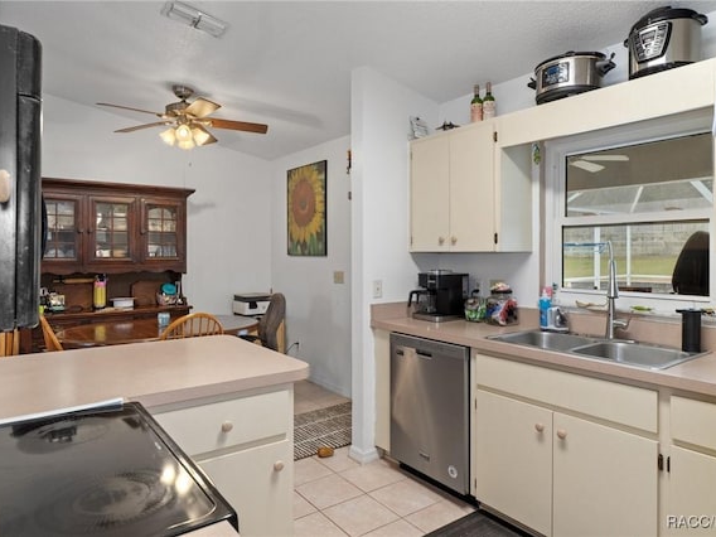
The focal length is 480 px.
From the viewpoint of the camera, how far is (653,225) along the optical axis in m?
2.37

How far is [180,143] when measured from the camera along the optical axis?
3.35 metres

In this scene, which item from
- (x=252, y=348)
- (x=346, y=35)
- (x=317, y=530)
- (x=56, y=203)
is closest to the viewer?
(x=252, y=348)

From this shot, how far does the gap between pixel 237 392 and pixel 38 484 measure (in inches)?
25.3

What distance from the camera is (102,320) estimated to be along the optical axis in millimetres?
4200

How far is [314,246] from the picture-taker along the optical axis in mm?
4675

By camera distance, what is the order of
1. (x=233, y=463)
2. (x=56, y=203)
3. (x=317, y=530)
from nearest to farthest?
1. (x=233, y=463)
2. (x=317, y=530)
3. (x=56, y=203)

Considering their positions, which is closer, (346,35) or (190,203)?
(346,35)

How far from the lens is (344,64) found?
299cm

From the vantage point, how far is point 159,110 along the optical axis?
4.32 meters

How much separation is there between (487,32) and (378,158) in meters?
0.92

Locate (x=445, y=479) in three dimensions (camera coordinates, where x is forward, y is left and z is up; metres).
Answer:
(2.52, -0.46, -1.11)

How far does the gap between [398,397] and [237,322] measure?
1.69 metres

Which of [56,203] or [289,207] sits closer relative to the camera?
[56,203]

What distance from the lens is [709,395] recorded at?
157 centimetres

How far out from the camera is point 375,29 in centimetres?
258

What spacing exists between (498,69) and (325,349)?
2.88 meters

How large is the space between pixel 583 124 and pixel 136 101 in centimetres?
359

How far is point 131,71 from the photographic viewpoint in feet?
11.5

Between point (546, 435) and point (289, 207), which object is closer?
point (546, 435)

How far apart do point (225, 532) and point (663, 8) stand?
2.49m

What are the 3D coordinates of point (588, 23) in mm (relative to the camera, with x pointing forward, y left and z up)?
(2288, -1097, 1170)

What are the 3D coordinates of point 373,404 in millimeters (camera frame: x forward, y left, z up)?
(3014, -98, -853)
